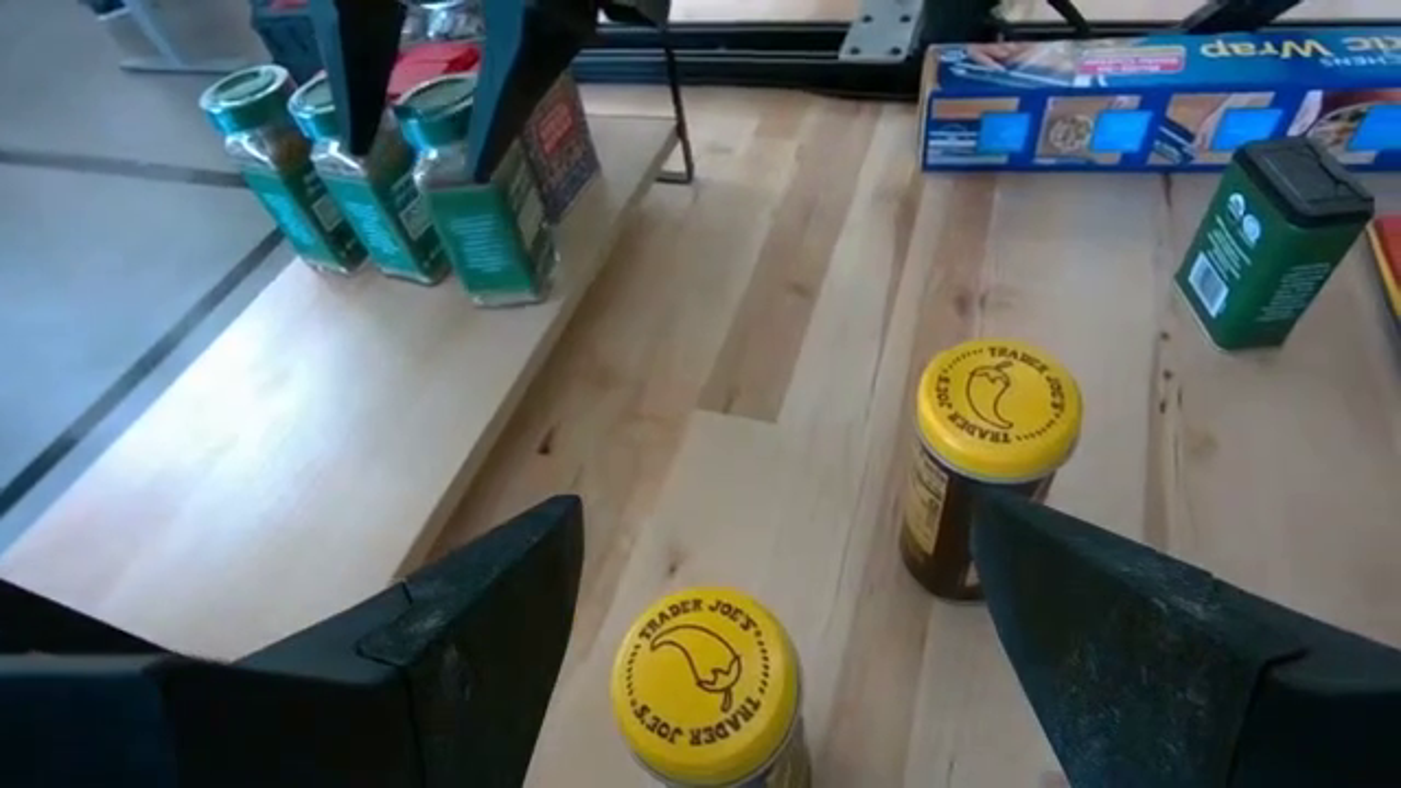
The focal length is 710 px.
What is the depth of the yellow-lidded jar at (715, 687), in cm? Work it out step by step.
True size ≈ 4.8 cm
Edge pixels: (609, 687), (800, 687)
Size in pixels = 800 - 609 = 191 px
Distance from the camera = focal length × true size / size in pixels = 710 × 4.8 / 191 = 17.8 cm
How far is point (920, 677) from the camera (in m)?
0.28
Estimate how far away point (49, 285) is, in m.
2.26
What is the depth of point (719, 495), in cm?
34.1
